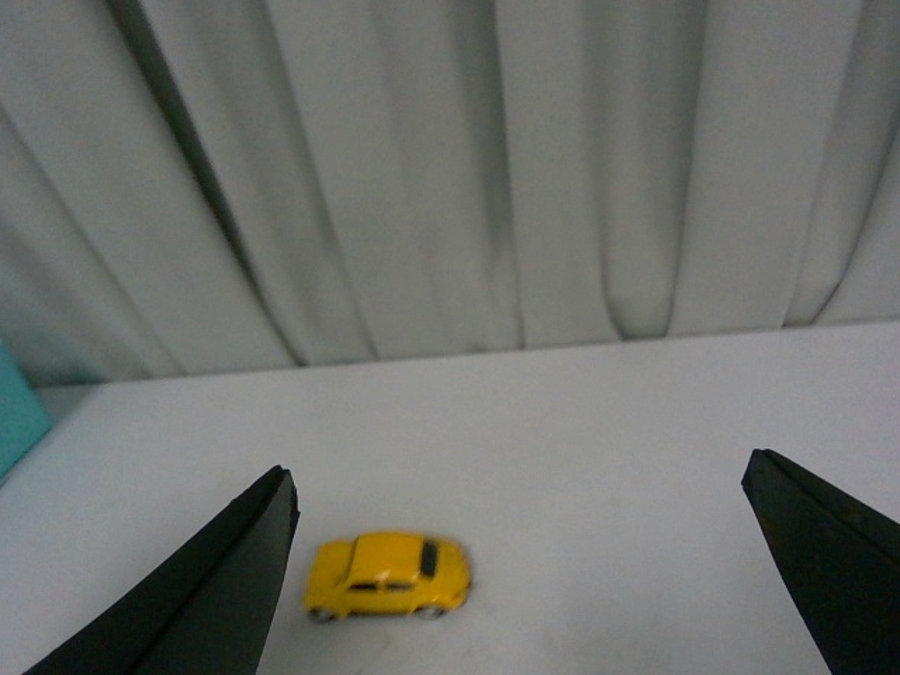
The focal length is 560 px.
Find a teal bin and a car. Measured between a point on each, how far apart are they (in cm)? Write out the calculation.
Teal bin: pixel (23, 418), depth ≈ 54.9 cm
Car: pixel (383, 573), depth ≈ 32.2 cm
Gap across the image ≈ 38.9 cm
Depth gap = 54.9 - 32.2 = 22.7 cm
Straight-line distance = sqrt(gap across the image^2 + depth gap^2) = sqrt(38.9^2 + 22.7^2) = 45.0 cm
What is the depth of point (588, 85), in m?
0.367
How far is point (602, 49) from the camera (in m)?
0.358
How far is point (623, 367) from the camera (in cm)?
47.2
